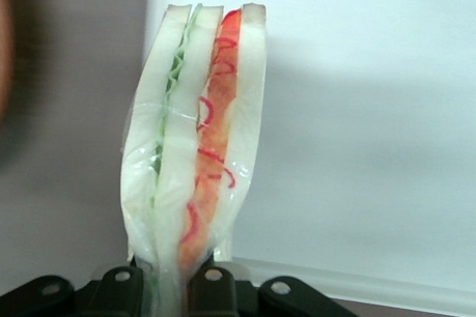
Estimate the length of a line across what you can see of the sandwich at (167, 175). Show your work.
Actual size: about 4.7 cm
Endpoints: (121, 168), (248, 188)
Size in pixels = sqrt((248 - 121)^2 + (188 - 168)^2) = 129 px
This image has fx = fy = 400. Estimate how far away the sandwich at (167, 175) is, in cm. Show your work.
Depth = focal length * actual size / size in pixels = 400 * 4.7 / 129 = 14.6 cm
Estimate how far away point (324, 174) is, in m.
0.32
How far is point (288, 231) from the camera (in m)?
0.34
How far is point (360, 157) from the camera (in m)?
0.31
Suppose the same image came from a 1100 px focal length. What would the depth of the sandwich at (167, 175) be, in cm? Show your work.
Depth = focal length * actual size / size in pixels = 1100 * 4.7 / 129 = 40.1 cm
